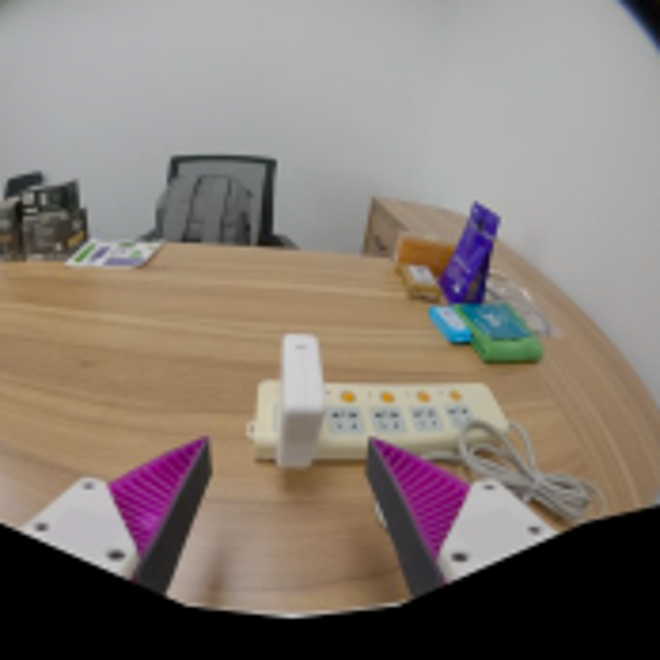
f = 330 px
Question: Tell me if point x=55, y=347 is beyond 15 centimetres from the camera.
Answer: yep

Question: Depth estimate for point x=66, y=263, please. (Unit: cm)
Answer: Depth: 50.7 centimetres.

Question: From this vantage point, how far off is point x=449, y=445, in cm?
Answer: That's 30.4 centimetres.

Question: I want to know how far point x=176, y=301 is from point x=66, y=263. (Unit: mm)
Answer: My estimate is 312 millimetres.

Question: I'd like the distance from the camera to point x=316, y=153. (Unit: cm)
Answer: Point x=316, y=153 sits about 153.2 centimetres away.

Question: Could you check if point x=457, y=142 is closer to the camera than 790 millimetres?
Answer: nope

